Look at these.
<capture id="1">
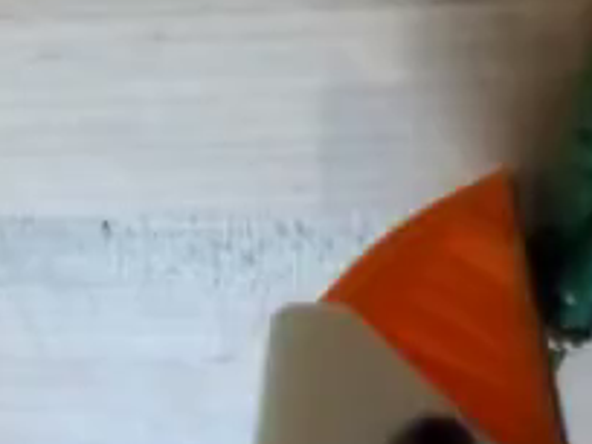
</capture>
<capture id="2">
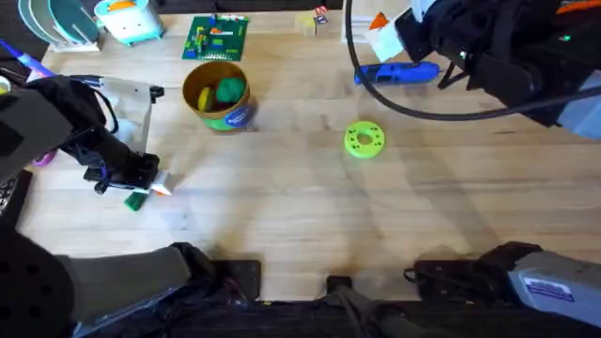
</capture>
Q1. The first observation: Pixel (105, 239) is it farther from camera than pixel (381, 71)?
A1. Yep

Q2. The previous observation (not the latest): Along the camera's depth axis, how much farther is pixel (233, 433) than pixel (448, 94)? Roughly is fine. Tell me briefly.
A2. Close to 0.08 metres.

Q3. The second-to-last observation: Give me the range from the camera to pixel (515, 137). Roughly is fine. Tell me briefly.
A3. 0.19 metres or so.

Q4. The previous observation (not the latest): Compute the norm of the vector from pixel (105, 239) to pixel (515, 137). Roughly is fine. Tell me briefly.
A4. About 0.09 metres apart.

